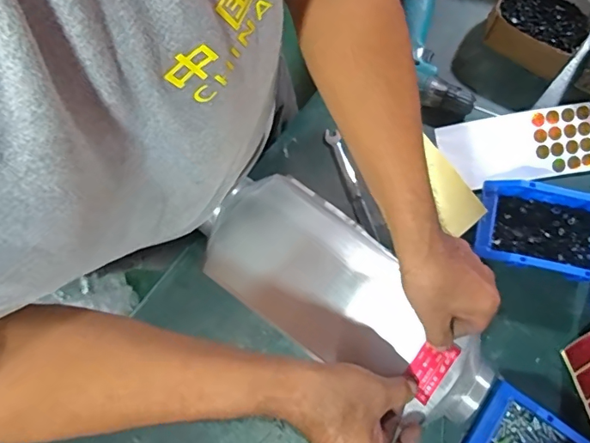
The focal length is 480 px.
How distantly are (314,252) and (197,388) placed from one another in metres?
0.177

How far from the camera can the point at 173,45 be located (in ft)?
0.748

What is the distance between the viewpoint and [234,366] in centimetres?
41.2

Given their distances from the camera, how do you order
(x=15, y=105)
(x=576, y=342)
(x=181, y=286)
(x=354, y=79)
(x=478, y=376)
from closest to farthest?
(x=15, y=105)
(x=354, y=79)
(x=478, y=376)
(x=576, y=342)
(x=181, y=286)

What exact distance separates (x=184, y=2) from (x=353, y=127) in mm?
199

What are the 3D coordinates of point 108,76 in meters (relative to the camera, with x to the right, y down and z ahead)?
(-0.077, -0.063, 0.218)

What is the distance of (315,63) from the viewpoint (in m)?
0.374

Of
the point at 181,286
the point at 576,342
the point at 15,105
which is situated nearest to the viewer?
the point at 15,105

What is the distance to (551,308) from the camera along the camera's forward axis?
655mm

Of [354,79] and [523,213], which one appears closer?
[354,79]

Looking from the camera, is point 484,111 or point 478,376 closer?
point 478,376

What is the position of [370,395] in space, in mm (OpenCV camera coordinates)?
(68, 146, 428)

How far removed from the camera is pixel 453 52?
725 mm

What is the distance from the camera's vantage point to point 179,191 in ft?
1.198

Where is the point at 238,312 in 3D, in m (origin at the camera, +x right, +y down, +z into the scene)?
(-0.072, 0.126, 0.742)

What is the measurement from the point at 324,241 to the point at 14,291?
29.5 cm

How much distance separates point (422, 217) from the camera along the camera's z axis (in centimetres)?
39.3

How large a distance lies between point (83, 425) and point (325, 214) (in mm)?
267

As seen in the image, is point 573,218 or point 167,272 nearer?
point 573,218

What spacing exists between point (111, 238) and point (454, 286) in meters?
0.269

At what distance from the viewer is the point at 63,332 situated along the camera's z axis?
39.4cm

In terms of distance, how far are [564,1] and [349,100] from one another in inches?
20.33

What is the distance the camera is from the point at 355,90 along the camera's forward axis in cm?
36.2
